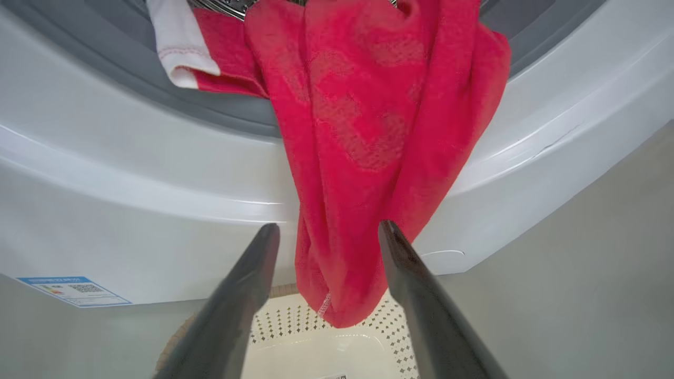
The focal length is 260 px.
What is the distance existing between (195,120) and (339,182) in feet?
0.317

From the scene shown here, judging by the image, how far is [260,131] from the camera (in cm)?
17.2

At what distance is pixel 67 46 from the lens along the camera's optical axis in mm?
111

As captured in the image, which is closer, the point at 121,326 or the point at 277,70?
the point at 277,70

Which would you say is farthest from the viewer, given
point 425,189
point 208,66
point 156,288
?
point 156,288

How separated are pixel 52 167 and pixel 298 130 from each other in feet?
0.508

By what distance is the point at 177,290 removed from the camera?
0.315 m

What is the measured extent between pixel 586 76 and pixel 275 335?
413mm

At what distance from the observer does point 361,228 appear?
0.176 m

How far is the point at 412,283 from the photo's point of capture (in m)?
0.069

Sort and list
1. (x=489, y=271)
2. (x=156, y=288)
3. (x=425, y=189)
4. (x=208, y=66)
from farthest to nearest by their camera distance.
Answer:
(x=489, y=271) → (x=156, y=288) → (x=425, y=189) → (x=208, y=66)

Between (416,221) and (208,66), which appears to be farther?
(416,221)

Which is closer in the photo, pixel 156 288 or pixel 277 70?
pixel 277 70

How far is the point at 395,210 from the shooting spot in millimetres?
166

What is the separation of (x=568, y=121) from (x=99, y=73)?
306mm

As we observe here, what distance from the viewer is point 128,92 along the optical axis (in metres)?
0.135

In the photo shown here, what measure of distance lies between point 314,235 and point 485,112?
0.433ft

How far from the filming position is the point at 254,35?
158 mm

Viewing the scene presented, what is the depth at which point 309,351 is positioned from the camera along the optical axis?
1.118 feet

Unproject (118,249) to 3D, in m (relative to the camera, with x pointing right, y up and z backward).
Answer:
(-0.195, -0.059, -0.223)

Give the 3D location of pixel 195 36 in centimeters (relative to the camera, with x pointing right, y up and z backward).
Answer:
(-8.0, 8.4, -14.2)

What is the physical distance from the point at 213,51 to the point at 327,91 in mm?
69

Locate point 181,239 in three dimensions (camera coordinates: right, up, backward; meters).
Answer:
(-0.136, -0.049, -0.223)
